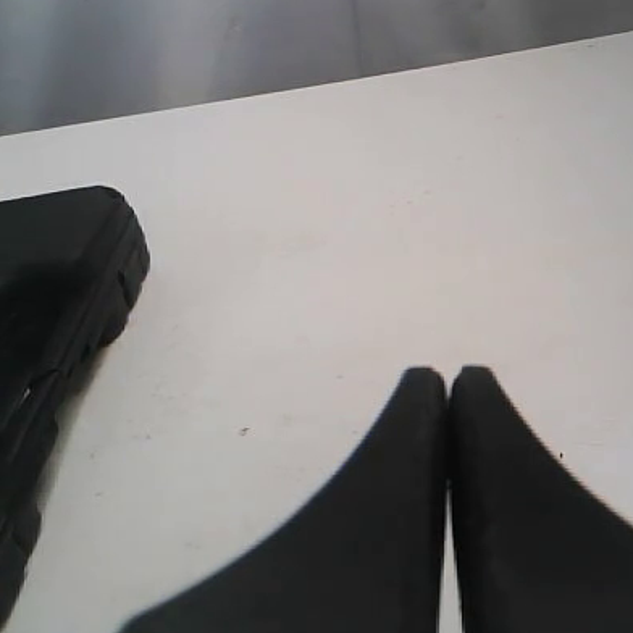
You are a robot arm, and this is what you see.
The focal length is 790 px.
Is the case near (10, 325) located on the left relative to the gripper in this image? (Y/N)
Y.
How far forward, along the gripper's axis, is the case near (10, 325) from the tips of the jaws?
10.2 in.
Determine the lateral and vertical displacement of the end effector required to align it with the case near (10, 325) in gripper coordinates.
8.2 in to the left, then 3.9 in down.
